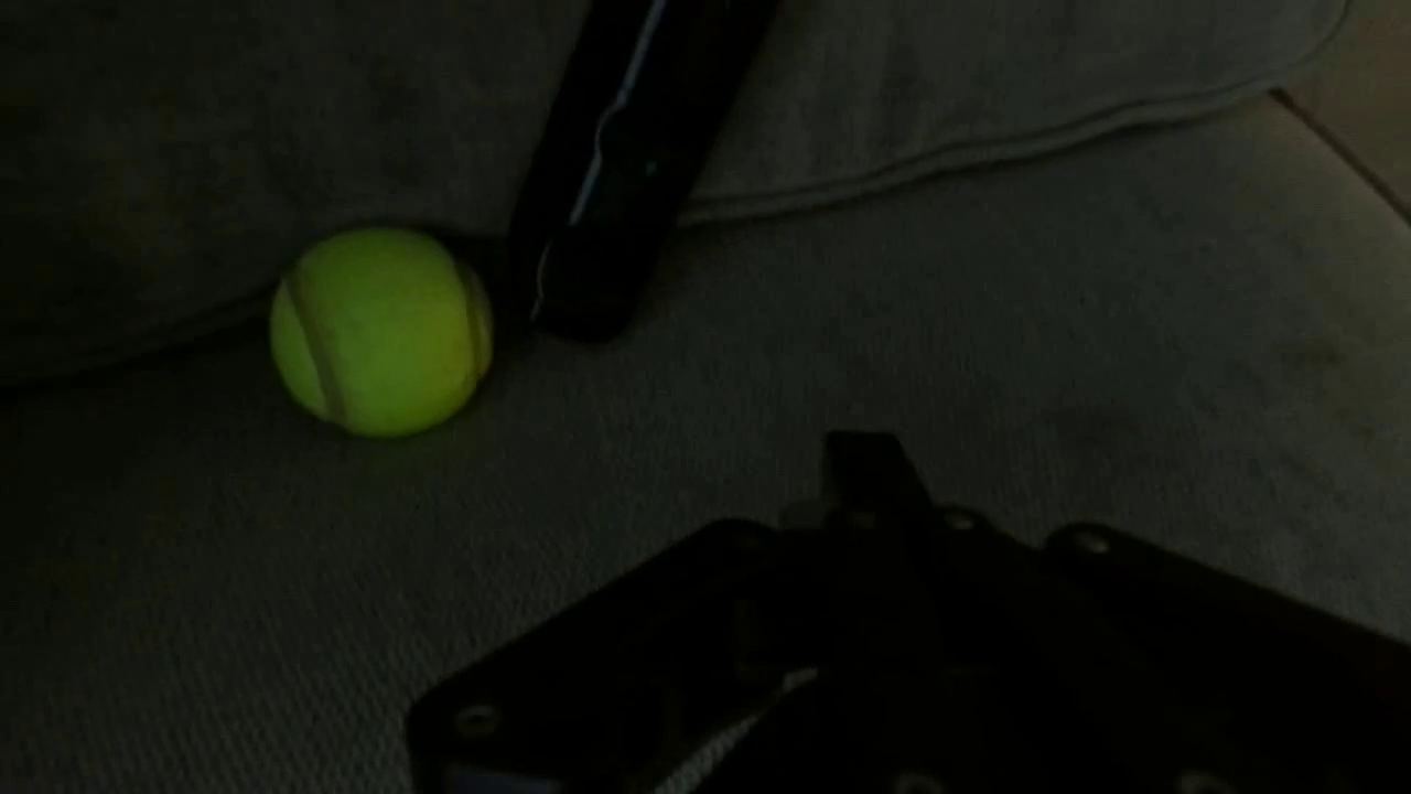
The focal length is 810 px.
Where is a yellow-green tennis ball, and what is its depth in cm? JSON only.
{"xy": [380, 331], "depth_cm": 22.2}
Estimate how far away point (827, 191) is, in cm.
29.4
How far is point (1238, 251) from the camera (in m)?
0.29
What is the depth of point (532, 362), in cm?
26.5
